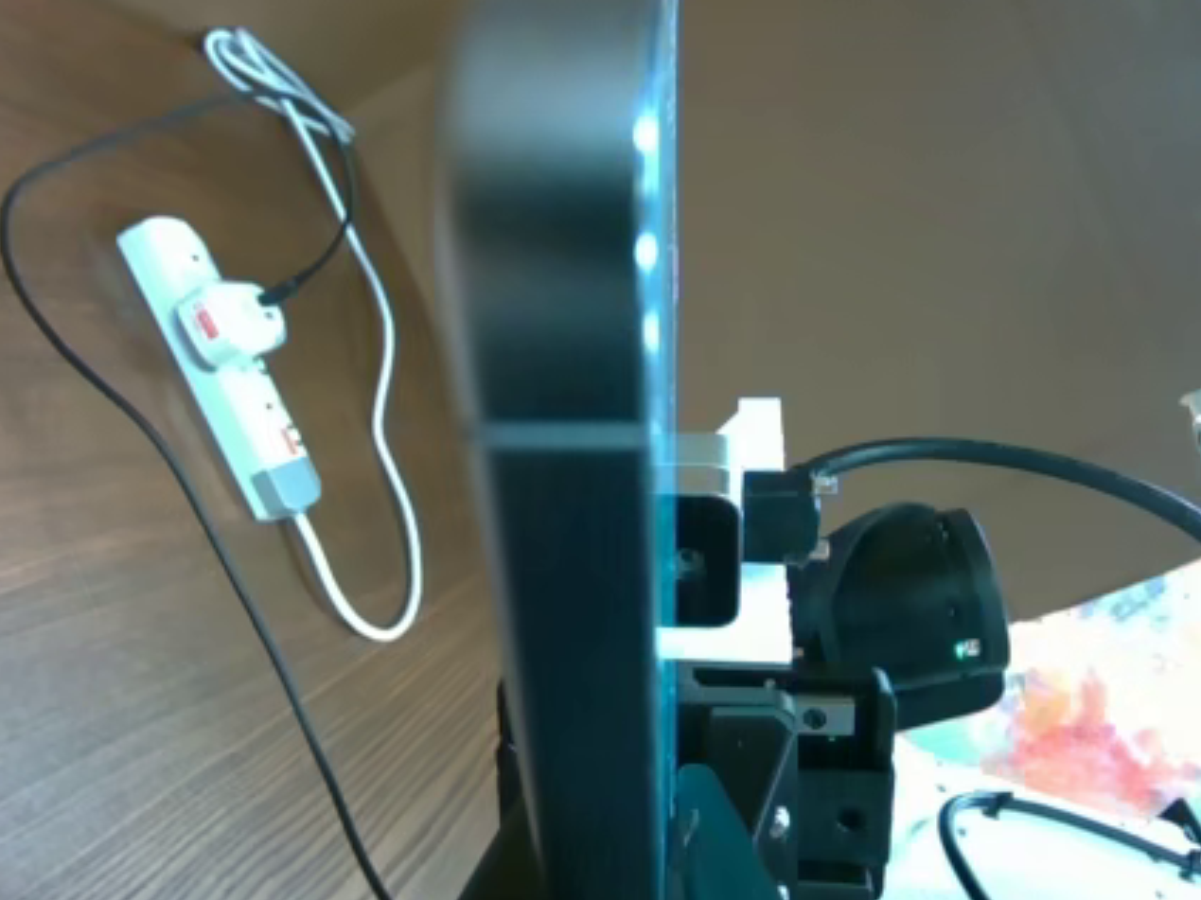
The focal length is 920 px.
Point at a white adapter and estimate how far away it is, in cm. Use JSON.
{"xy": [222, 330], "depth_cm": 55.4}
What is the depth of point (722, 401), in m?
0.926
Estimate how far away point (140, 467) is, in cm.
51.5
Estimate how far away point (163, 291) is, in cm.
56.8
